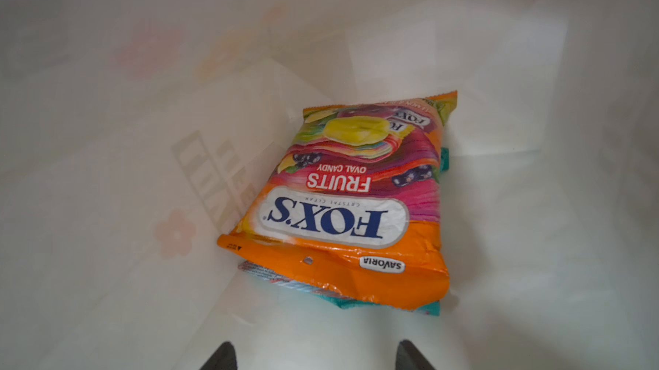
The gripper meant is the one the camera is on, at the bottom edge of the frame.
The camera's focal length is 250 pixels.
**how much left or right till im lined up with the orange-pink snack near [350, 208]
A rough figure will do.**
The left-right offset of the orange-pink snack near [350, 208] with respect to the end effector is 2 cm right.

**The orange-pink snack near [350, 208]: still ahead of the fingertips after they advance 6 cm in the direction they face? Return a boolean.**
true

